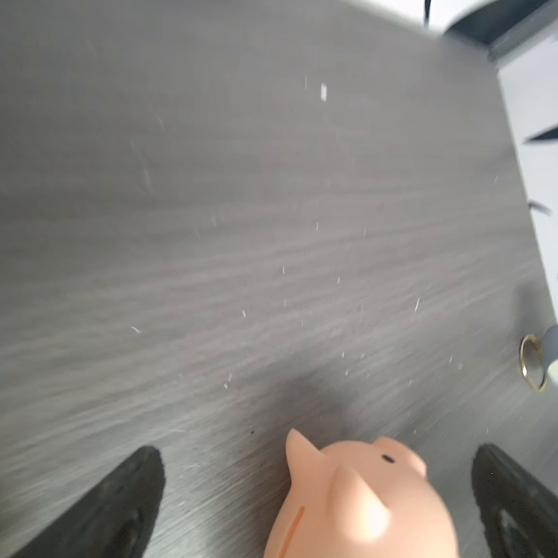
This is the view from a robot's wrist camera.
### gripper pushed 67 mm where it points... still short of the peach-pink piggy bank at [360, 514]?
no

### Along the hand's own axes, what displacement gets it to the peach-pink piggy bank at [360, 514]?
right: 2.3 cm, then down: 7.5 cm, then forward: 2.9 cm

